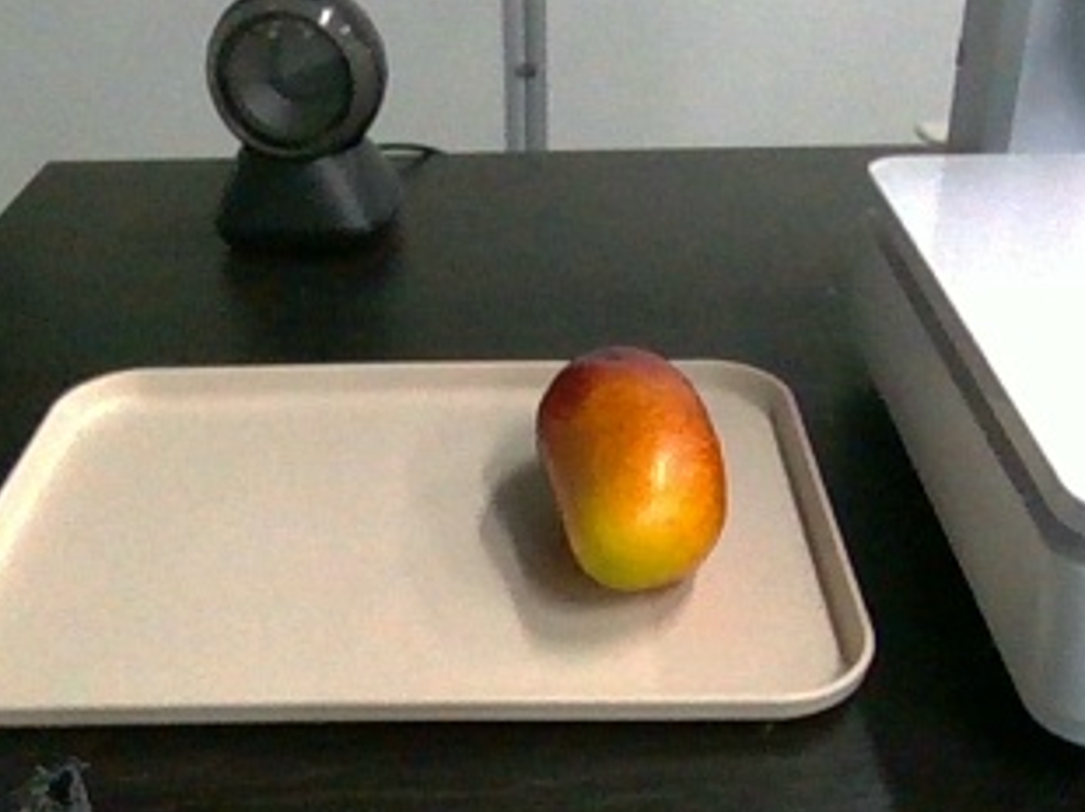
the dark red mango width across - 6 cm.
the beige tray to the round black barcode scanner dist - 32 cm.
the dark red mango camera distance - 46 cm.
